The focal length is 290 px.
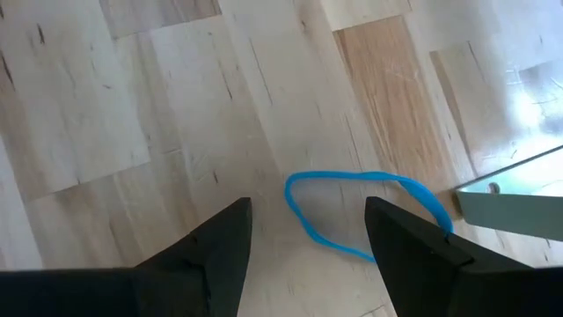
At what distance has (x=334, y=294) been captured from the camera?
0.115 metres

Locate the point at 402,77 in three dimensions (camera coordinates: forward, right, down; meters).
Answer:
(0.131, 0.053, -0.036)

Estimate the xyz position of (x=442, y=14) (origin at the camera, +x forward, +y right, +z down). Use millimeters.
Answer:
(139, 76, -70)

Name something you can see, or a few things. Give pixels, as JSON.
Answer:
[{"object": "blue rubber band", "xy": [361, 211]}]

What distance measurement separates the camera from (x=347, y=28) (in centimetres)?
12.8

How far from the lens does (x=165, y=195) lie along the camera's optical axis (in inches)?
4.18

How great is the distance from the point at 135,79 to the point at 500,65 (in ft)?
0.558

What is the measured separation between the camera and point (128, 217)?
103 mm

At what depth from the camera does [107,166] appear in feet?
0.339

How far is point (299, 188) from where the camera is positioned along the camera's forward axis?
0.116 m

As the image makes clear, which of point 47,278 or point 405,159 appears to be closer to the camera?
point 47,278

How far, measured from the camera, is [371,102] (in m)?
0.126

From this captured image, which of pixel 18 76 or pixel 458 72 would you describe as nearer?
pixel 18 76

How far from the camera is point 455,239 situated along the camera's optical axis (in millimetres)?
71

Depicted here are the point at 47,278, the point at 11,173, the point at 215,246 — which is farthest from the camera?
the point at 11,173

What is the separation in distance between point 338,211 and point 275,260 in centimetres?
3.2

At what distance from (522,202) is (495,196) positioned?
0.011 m

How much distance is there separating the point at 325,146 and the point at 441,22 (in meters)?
0.087
